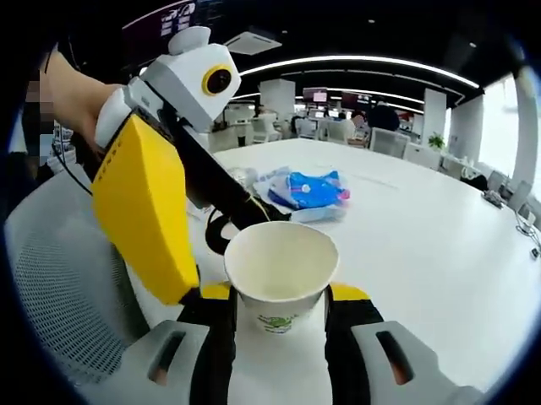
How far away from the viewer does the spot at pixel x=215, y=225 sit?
Approximately 25.6 centimetres.
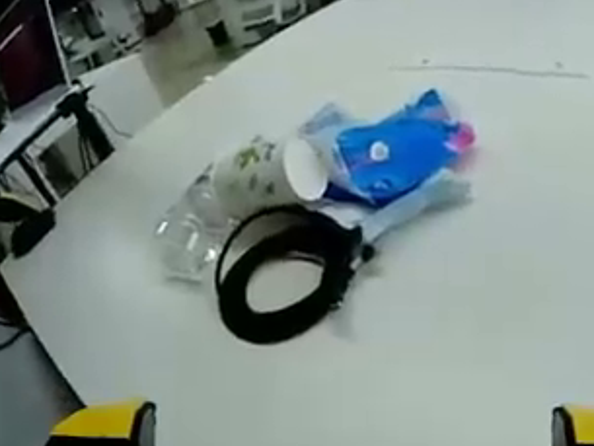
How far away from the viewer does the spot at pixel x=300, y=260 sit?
Approximately 32.9 centimetres.
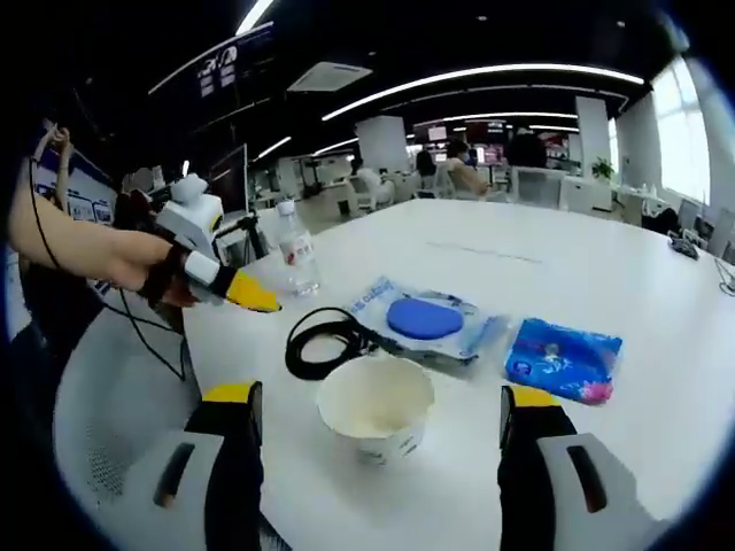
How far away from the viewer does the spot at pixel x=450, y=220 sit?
Approximately 77.7 centimetres.
